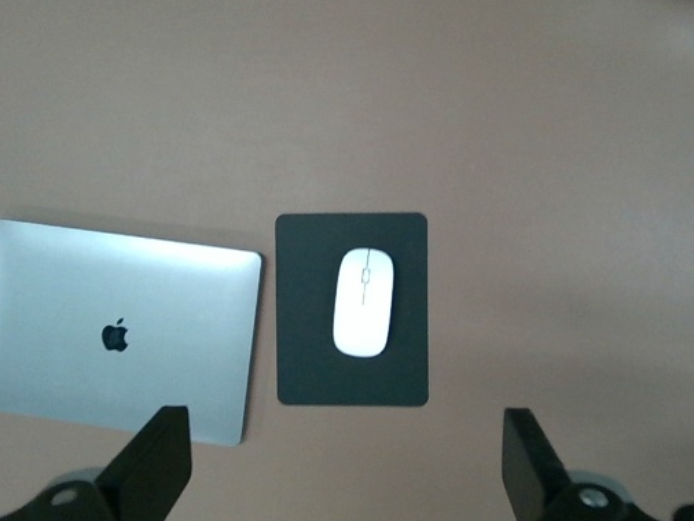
Check whether the mouse at pixel [364, 286] sits less than 72 centimetres away from the jaw tips.
[A] No [B] Yes
Answer: B
